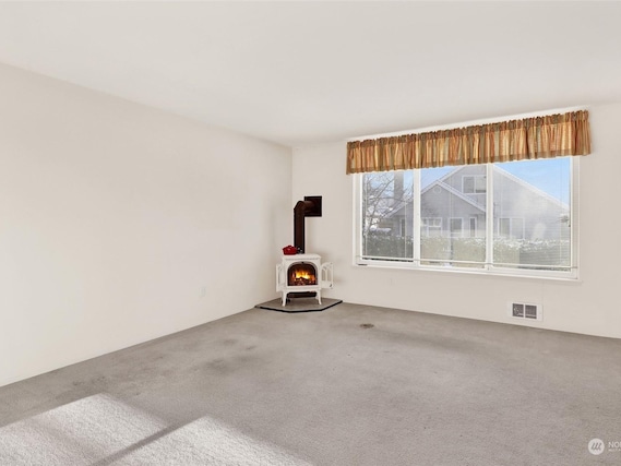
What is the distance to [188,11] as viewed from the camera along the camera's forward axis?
7.38 feet

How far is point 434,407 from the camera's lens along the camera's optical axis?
8.28ft

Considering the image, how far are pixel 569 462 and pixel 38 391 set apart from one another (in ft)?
11.5

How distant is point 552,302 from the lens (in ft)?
14.1

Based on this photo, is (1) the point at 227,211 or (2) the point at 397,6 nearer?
(2) the point at 397,6

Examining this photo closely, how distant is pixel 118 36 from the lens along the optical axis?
101 inches

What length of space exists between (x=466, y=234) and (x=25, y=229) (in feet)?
15.6

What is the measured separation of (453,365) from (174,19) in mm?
3363

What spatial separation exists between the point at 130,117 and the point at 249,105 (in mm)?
1209

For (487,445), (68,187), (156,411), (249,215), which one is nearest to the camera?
(487,445)

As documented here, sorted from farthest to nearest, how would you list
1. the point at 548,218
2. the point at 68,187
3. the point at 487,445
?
1. the point at 548,218
2. the point at 68,187
3. the point at 487,445

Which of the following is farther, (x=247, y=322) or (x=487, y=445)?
(x=247, y=322)

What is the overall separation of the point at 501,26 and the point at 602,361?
9.69ft

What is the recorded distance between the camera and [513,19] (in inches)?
90.8

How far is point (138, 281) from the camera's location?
400cm

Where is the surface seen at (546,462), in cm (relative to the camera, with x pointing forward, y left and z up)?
(192, -122, -118)

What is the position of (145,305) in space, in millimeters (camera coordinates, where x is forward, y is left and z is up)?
(4077, 1756, -769)

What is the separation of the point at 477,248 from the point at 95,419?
4431mm

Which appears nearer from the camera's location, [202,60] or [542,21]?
[542,21]

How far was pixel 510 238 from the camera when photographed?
15.3 feet

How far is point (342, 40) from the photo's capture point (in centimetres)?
259

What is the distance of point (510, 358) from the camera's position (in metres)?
3.41

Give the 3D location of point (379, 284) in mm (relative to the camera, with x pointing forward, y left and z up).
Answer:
(5550, -1018, -758)
